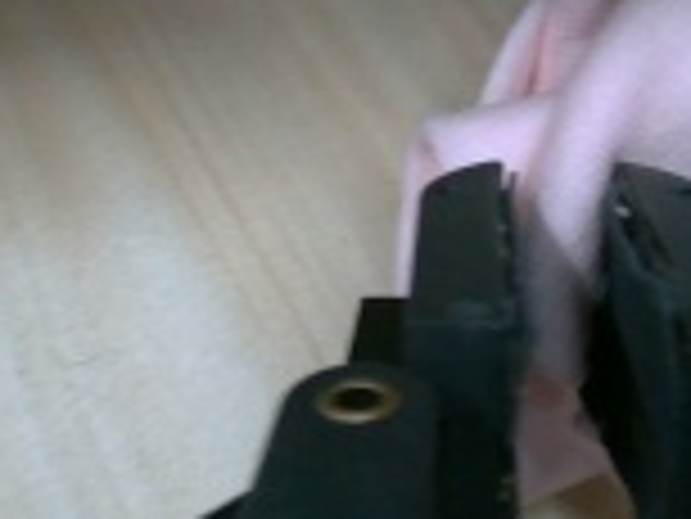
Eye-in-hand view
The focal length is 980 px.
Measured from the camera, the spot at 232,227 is 5.6 inches away.
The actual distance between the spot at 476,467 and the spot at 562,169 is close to 1.3 inches.
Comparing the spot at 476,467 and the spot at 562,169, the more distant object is the spot at 562,169.
